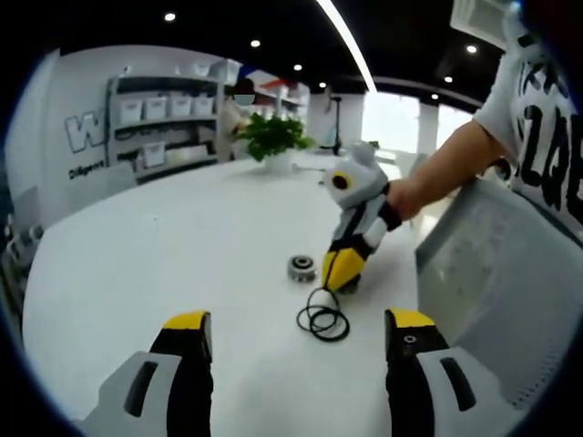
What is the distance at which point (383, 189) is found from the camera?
240 millimetres

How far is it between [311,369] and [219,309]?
0.127 meters

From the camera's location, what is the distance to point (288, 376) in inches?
5.39

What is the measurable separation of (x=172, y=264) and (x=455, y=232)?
0.493m

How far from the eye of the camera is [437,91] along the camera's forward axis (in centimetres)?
281.9

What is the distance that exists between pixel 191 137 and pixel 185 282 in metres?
2.942

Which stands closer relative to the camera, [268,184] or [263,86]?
[268,184]

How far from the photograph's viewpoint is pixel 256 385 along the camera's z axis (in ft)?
0.412

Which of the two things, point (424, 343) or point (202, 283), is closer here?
point (424, 343)

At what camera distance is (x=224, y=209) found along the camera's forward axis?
48.7 cm

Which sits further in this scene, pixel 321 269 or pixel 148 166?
pixel 148 166

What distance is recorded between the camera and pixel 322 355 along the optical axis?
0.522 ft

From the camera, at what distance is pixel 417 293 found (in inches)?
9.08

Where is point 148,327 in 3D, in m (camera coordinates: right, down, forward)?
(-0.176, 0.124, 0.156)

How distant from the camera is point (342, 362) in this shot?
0.492 feet

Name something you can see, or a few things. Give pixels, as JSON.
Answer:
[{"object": "rings", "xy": [323, 320]}]

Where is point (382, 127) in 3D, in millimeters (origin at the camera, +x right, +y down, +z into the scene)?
(2252, -2537, 4270)

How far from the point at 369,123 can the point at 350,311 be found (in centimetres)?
536.0
